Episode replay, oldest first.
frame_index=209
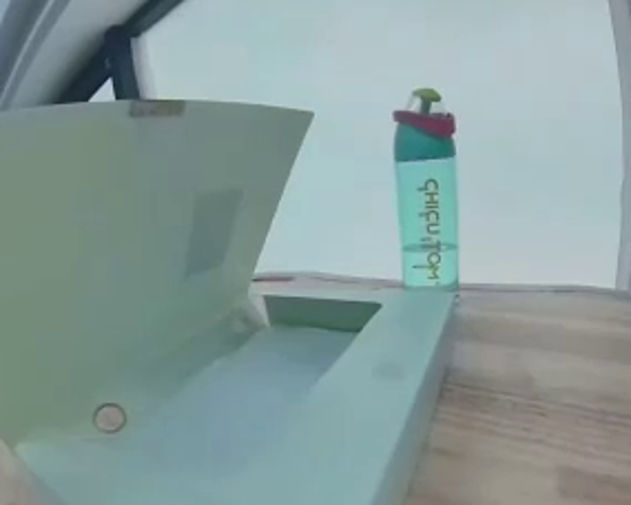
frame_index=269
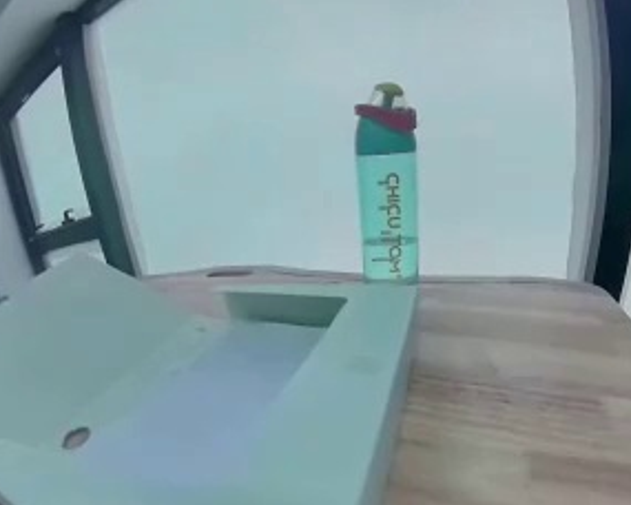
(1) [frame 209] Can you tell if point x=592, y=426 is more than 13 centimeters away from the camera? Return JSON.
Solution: {"value": true}
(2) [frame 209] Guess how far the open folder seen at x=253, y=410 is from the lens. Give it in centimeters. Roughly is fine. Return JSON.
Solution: {"value_cm": 23}
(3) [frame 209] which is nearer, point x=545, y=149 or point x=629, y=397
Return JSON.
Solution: {"value": "point x=629, y=397"}
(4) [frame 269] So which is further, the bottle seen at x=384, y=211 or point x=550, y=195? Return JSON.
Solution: {"value": "point x=550, y=195"}
